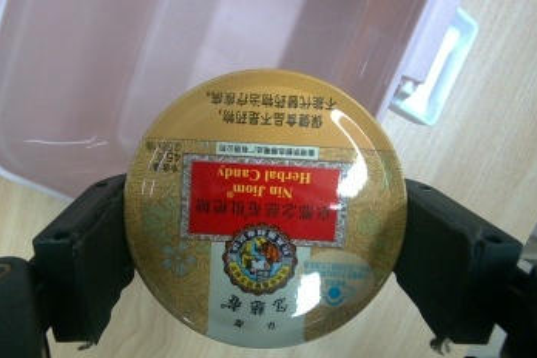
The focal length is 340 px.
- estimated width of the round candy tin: 7 centimetres
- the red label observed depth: 8 centimetres
